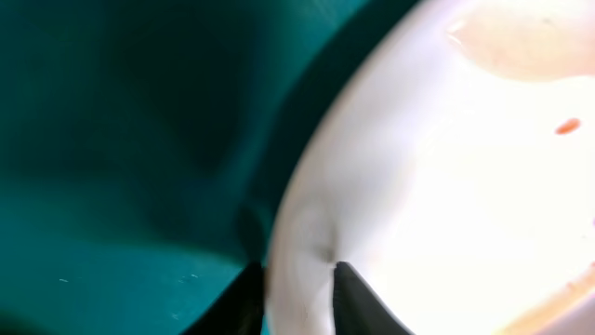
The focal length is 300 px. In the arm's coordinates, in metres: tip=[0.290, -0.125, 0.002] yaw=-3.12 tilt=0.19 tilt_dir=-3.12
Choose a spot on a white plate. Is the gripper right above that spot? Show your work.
White plate: at (439, 194)
Spot straight below the gripper: (291, 257)
Error right in the picture ≈ 0.053 m
Error up in the picture ≈ 0.017 m
Picture right, in the arm's axes = (cos(yaw), sin(yaw)) = (cos(-3.12), sin(-3.12)) = (-1.000, -0.022)
Picture up, in the arm's axes = (-sin(yaw), cos(yaw)) = (0.022, -1.000)
Move = error right × picture right + error up × picture up = 0.053 × (-1.000, -0.022) + 0.017 × (0.022, -1.000) = (-0.053, -0.018) m
New position = tip + move = (0.290, -0.125) + (-0.053, -0.018) = (0.237, -0.143) m
Distance to move = √((-0.053)² + (-0.018)²) = 0.056 m
Lined up (within 0.02 m)? 0.056 ≥ 0.02, so no
